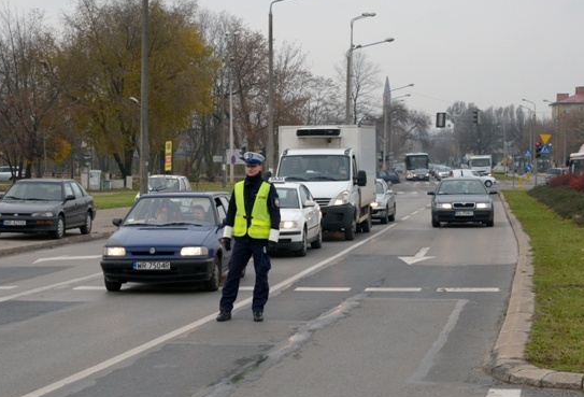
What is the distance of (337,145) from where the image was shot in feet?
90.1

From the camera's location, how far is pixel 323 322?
11555mm

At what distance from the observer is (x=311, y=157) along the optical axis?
86.6 ft

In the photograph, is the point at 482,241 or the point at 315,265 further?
the point at 482,241

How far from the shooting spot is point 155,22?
224 feet

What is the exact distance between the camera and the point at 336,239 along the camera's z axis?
85.7 ft

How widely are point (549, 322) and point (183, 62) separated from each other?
196ft

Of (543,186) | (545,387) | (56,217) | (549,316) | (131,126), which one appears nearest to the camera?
(545,387)

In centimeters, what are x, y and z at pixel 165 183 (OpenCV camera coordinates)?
(-484, -57, 3841)

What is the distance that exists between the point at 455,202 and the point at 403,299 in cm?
1750

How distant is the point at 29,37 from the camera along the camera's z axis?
60750mm

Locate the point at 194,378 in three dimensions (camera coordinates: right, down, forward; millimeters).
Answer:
(-797, 1463, 8212)

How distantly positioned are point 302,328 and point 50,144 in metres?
51.3

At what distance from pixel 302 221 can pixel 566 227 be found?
962cm

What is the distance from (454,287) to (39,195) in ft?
46.4

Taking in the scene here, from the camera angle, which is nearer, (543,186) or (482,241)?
(482,241)

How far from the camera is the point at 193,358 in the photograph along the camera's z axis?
29.9 ft

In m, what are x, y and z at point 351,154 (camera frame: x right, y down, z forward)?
(1.55, -1.16, 26.36)

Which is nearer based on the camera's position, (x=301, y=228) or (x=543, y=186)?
(x=301, y=228)

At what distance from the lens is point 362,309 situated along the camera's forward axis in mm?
12699

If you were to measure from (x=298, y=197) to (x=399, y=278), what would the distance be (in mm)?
5303

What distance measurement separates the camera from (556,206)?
36.5 meters

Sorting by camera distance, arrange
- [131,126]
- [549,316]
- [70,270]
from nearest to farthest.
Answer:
[549,316], [70,270], [131,126]
